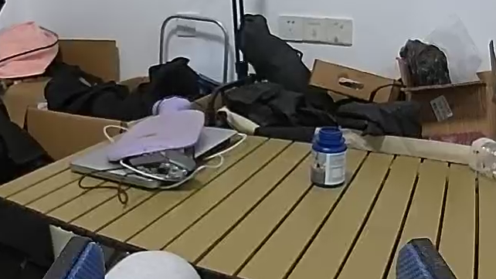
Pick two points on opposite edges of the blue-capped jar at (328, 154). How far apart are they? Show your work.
True size ≈ 10.6 cm
Edge pixels: (328, 127), (328, 188)
Size in the image = 188 − 127 = 61 px
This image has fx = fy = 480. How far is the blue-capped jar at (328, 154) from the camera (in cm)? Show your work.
Depth = focal length × true size ÷ size in the image = 480 × 10.6 ÷ 61 = 83.4 cm
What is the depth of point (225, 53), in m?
1.692
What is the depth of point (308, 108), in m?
1.197
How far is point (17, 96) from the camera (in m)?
1.492
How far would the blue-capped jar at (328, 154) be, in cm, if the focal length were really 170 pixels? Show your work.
Depth = focal length × true size ÷ size in the image = 170 × 10.6 ÷ 61 = 29.5 cm
